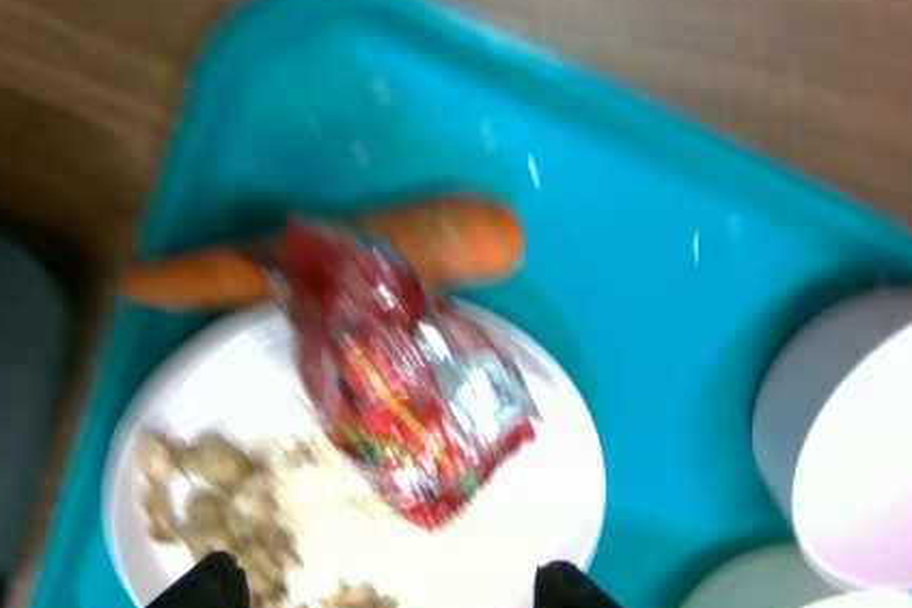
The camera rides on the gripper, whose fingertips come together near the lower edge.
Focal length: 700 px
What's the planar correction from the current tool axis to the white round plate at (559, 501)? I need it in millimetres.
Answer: Move the gripper 67mm right and 108mm down.
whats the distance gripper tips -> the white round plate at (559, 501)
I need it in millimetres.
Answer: The white round plate at (559, 501) is 198mm away.
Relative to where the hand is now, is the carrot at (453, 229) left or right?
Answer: Looks like right.
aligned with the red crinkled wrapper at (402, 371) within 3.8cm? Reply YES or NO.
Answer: YES.
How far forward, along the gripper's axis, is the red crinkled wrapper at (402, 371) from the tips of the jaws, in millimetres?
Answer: 99mm.
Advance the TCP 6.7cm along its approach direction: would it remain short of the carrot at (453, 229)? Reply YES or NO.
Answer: YES.
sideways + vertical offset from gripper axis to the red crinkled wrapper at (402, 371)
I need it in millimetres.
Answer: Go 3mm right and 21mm down.
